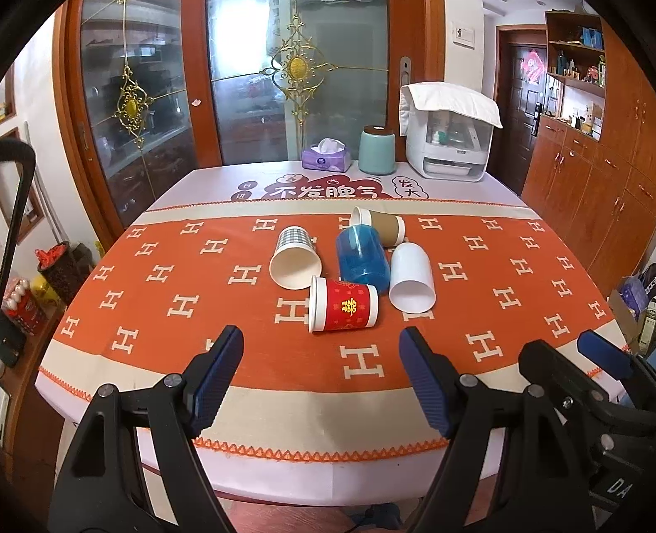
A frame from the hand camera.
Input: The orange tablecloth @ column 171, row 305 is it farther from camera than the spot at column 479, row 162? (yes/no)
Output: no
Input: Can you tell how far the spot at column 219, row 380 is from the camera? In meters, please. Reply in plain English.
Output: About 0.086 meters.
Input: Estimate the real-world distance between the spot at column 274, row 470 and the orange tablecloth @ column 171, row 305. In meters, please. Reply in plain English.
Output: 0.291 meters
